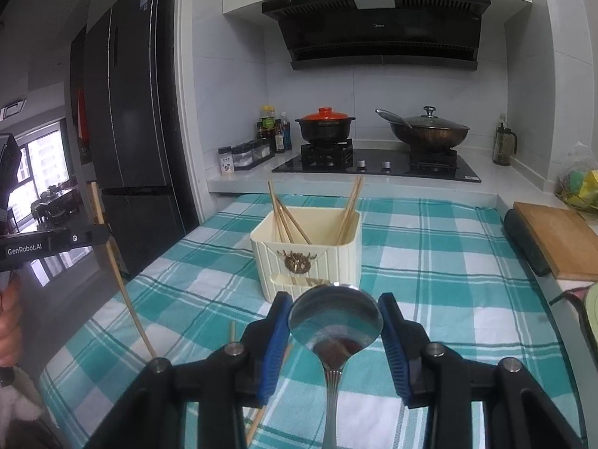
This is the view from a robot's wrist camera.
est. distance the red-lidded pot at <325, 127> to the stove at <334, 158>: 13.2 centimetres.
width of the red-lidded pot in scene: 20.5 centimetres.
